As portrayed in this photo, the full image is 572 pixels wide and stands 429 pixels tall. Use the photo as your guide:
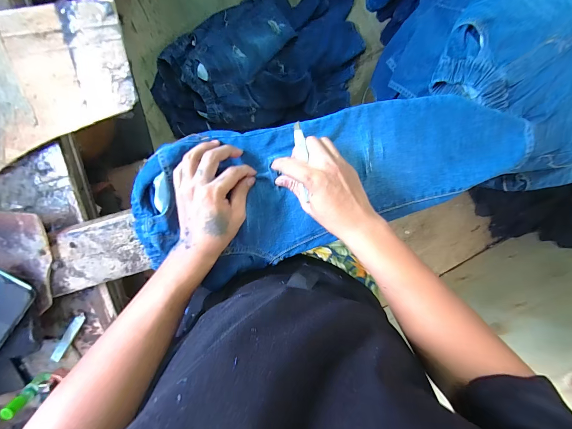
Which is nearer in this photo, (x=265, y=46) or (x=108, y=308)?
(x=108, y=308)

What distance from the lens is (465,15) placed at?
58.4cm

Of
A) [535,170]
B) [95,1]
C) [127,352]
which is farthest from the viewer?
[535,170]

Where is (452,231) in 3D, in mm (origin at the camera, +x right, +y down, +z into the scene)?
(870, 88, 1409)

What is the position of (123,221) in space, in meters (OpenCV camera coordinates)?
(-0.246, 0.011, 0.409)

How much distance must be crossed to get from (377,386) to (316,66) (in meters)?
1.22

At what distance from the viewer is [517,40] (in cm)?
55.3

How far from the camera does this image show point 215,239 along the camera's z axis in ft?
1.13

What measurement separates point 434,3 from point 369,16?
65.5 centimetres

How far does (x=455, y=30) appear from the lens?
0.58m

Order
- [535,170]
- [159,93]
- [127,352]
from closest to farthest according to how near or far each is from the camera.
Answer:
[127,352], [535,170], [159,93]

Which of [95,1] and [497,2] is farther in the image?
[497,2]

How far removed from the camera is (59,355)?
450 mm

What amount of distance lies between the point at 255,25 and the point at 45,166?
0.92 m

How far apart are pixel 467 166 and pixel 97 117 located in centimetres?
55.9

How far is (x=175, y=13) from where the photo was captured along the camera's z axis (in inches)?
45.63

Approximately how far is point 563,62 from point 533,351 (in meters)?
0.97

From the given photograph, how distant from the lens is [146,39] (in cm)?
114.1

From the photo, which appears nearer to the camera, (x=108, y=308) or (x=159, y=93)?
(x=108, y=308)

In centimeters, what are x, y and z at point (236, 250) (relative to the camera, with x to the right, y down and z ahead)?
(-7.6, 5.6, 41.4)

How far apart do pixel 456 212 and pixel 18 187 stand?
162.9 centimetres

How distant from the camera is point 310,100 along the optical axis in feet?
3.95

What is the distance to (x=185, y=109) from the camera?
1.07 metres
